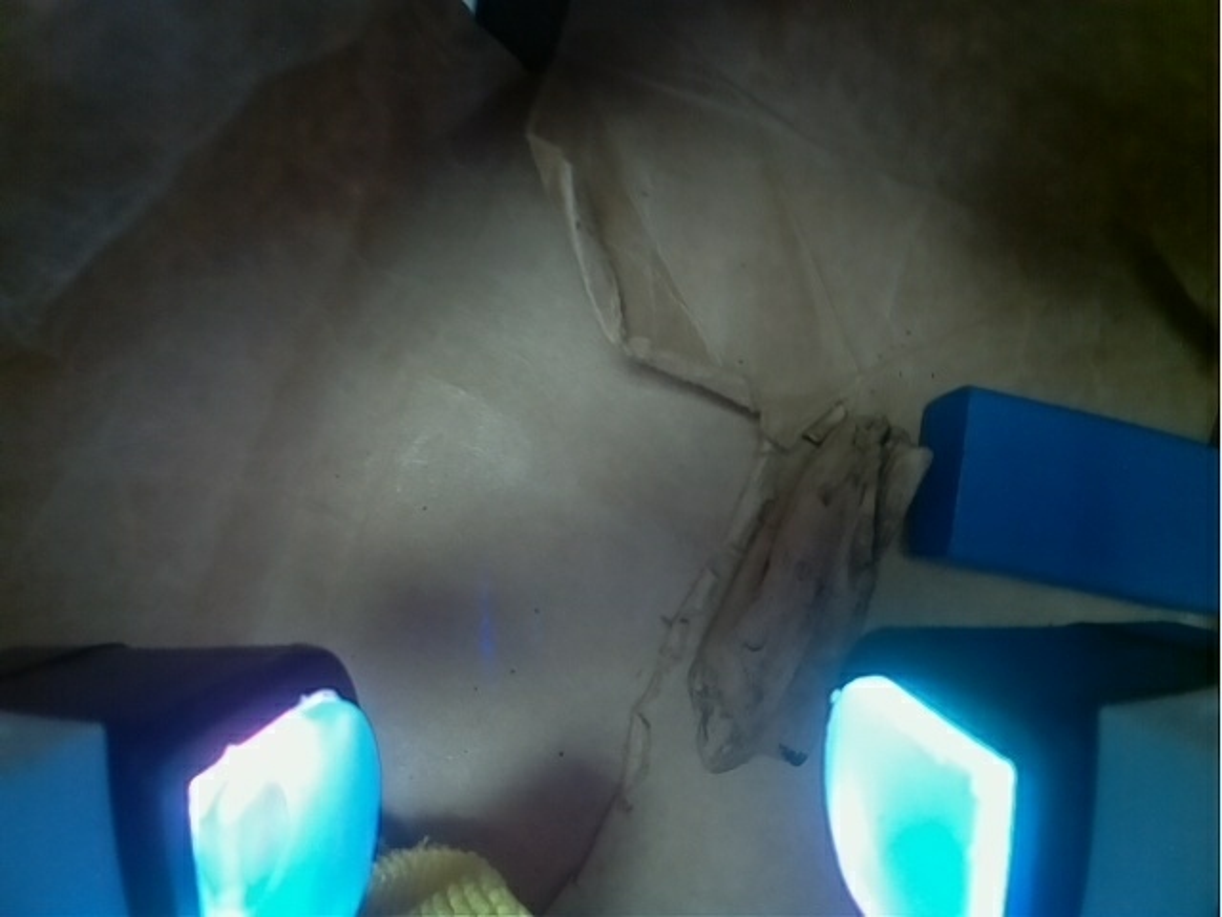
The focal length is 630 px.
**The small rough brown wood chip: how wide? I need it in centimetres. Answer in a sentence.**
The small rough brown wood chip is roughly 2.2 centimeters across.

**Tell me how far it is between the blue rectangular block at (1070,493) and the small rough brown wood chip at (793,583). I need it in centimetres. Answer in a sentence.**
The estimated distance from the small rough brown wood chip to the blue rectangular block is 5.0 centimeters.

**The length of the small rough brown wood chip is what? I need it in centimetres. Answer in a sentence.**
In the real world, the longest dimension of the small rough brown wood chip is about 6.5 centimeters.

**depth of the small rough brown wood chip
I need it in centimetres. Answer in a sentence.**
The depth of the small rough brown wood chip is 9.7 centimeters.

**What's the camera depth reading for the blue rectangular block? I need it in centimetres. Answer in a sentence.**
The distance from the camera to the blue rectangular block comes out to 9.9 centimeters.

